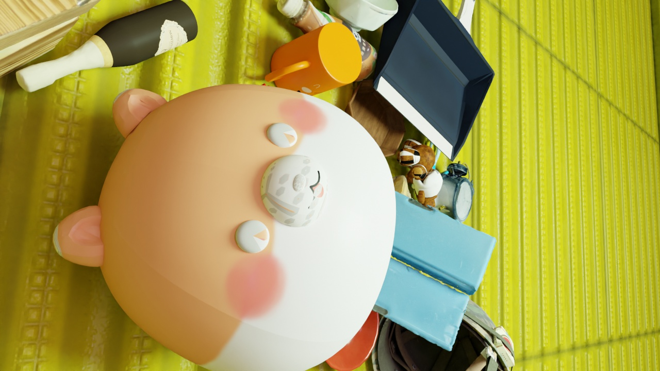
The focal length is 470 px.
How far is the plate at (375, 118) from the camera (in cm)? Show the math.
Edges: (354, 90), (400, 143)
Actual size ≈ 11.2 cm
Size in the image = √((400 − 354)² + (143 − 90)²) = 70 px
Distance from the camera = focal length × actual size / size in the image = 470 × 11.2 / 70 = 75.2 cm
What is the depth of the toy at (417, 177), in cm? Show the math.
Edges: (409, 138), (434, 207)
Actual size ≈ 12.1 cm
Size in the image = √((434 − 409)² + (207 − 138)²) = 73 px
Distance from the camera = focal length × actual size / size in the image = 470 × 12.1 / 73 = 77.9 cm
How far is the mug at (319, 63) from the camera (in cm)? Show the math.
Edges: (266, 81), (356, 40)
Actual size ≈ 12.7 cm
Size in the image = √((356 − 266)² + (81 − 40)²) = 99 px
Distance from the camera = focal length × actual size / size in the image = 470 × 12.7 / 99 = 60.3 cm
